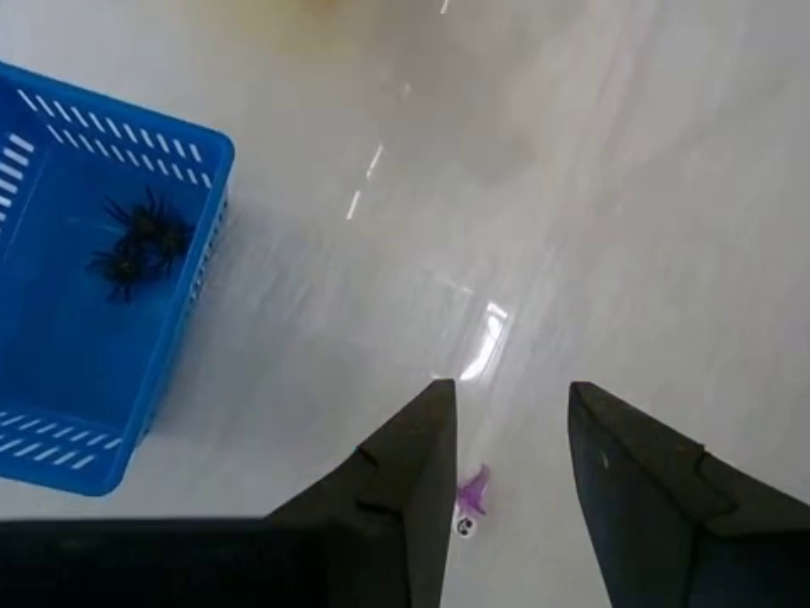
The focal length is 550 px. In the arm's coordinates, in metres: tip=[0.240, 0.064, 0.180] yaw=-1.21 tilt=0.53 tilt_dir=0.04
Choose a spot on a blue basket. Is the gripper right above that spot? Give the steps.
Blue basket: pixel (37, 321)
Where the gripper would land: (423, 396)
Offset right in the picture ≈ -0.184 m
Offset up in the picture ≈ 0.035 m
Picture right, in the arm's axes = (cos(yaw), sin(yaw)) = (cos(-1.21), sin(-1.21)) = (0.353, -0.936)
Picture up, in the arm's axes = (-sin(yaw), cos(yaw)) = (0.936, 0.353)
Move = offset right × picture right + offset up × picture up = -0.184 × (0.353, -0.936) + 0.035 × (0.936, 0.353) = (-0.032, 0.185) m
New position = tip + move = (0.240, 0.064) + (-0.032, 0.185) = (0.208, 0.249) m
Distance to move = √((-0.032)² + 0.185²) = 0.188 m
Lined up (within 0.02 m)? 0.188 ≥ 0.02, so no
